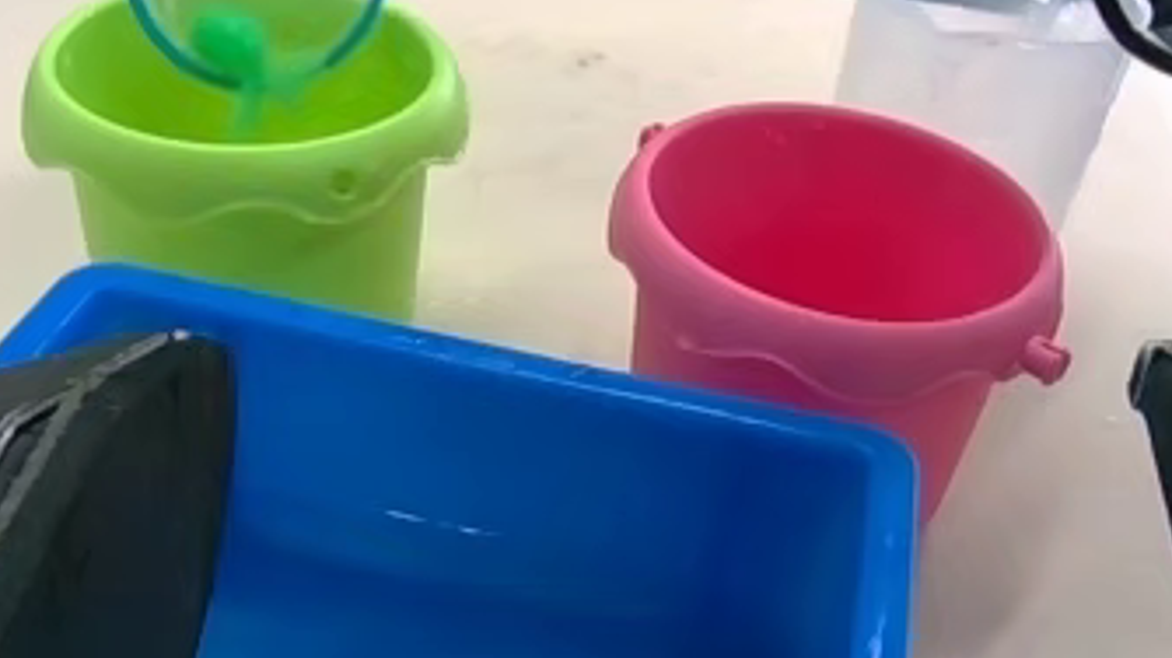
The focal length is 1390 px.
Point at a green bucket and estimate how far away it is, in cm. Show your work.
Pixel: (295, 201)
Edge pixels: (25, 93), (423, 170)
Size in the image = √((423 - 25)² + (170 - 93)²) = 405 px
Actual size ≈ 10.5 cm
Depth = focal length · actual size / size in the image = 1390 · 10.5 / 405 = 36.0 cm
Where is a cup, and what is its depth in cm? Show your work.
Pixel: (970, 78)
Edge pixels: (854, 6), (1107, 107)
Size in the image = √((1107 - 854)² + (107 - 6)²) = 272 px
Actual size ≈ 9.3 cm
Depth = focal length · actual size / size in the image = 1390 · 9.3 / 272 = 47.5 cm
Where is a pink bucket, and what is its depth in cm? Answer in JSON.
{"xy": [802, 215], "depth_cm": 40.7}
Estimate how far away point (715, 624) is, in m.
0.33
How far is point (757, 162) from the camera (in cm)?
39.5
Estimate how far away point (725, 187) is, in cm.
39.2
